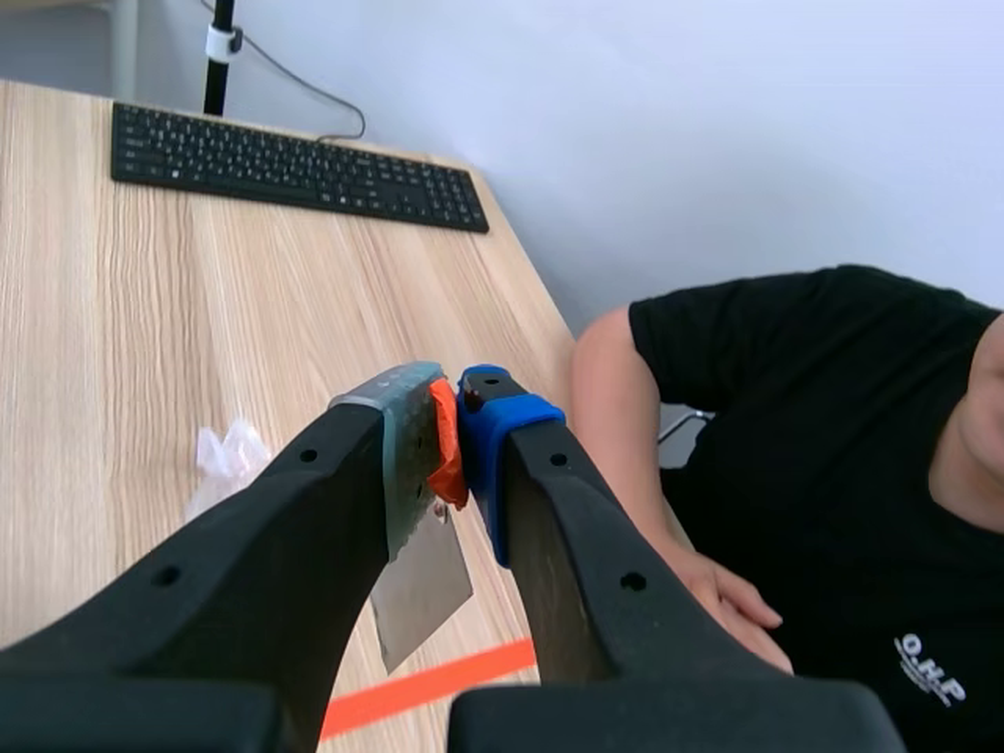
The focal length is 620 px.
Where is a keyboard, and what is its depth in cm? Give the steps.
Position in the image: (300, 165)
Edges: (112, 141), (479, 198)
Apparent size = √((479 − 112)² + (198 − 141)²) = 371 px
Physical size ≈ 41.0 cm
Distance from the camera = focal length × physical size ÷ apparent size = 620 × 41.0 ÷ 371 = 68.5 cm
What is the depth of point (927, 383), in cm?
47.9
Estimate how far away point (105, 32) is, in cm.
86.9
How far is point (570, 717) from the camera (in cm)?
4.3
